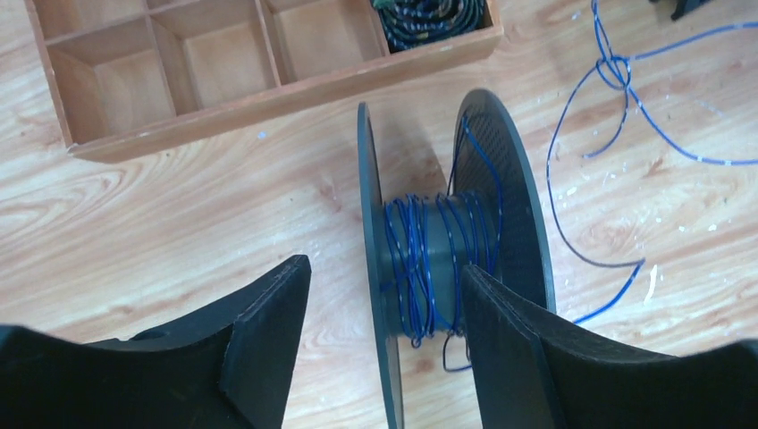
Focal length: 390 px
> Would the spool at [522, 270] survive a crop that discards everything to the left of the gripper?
Yes.
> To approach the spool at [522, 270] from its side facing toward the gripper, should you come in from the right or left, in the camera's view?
Left.
